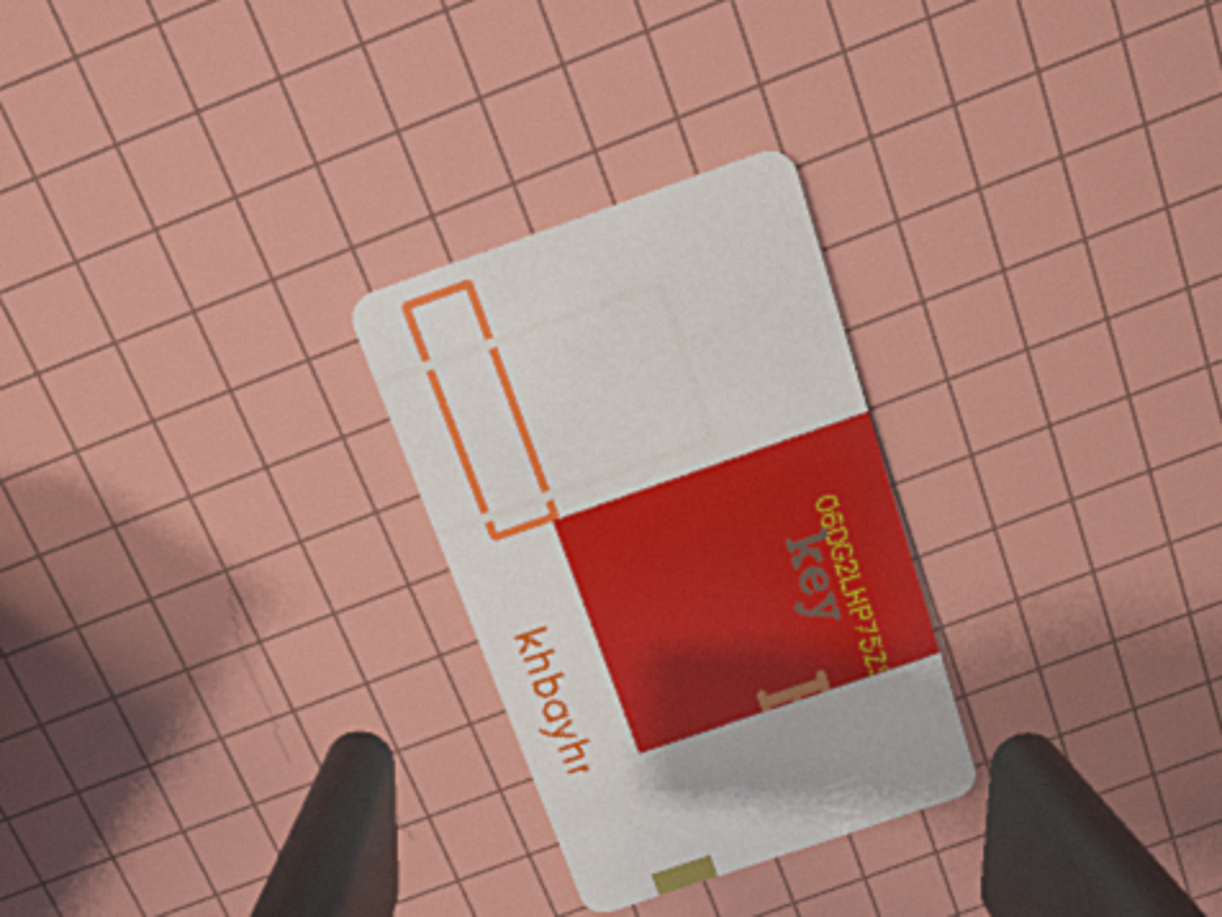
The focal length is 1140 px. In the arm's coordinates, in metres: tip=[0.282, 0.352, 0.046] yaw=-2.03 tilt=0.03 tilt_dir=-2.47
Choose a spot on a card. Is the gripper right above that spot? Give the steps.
Card: at (673, 530)
Where the gripper would land: (664, 708)
Error right in the picture ≈ 0.001 m
Error up in the picture ≈ 0.024 m
Picture right, in the arm's axes = (cos(yaw), sin(yaw)) = (cos(-2.03), sin(-2.03)) = (-0.443, -0.896)
Picture up, in the arm's axes = (-sin(yaw), cos(yaw)) = (0.896, -0.443)
Move = error right · picture right + error up · picture up = 0.001 · (-0.443, -0.896) + 0.024 · (0.896, -0.443) = (0.021, -0.012) m
Goal = tip + move = (0.282, 0.352) + (0.021, -0.012) = (0.303, 0.340) m
Distance to move = √(0.021² + (-0.012)²) = 0.024 m
Lined up (within 0.02 m)? 0.024 ≥ 0.02, so no
